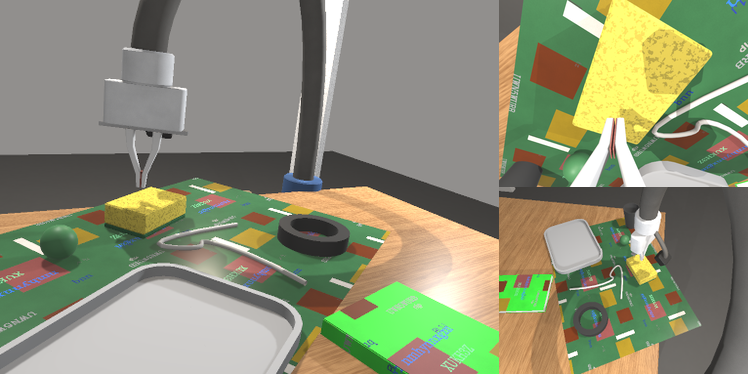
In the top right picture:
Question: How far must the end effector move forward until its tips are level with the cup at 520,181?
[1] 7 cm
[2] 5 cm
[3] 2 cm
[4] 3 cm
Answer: 4

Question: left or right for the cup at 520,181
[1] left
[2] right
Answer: 1

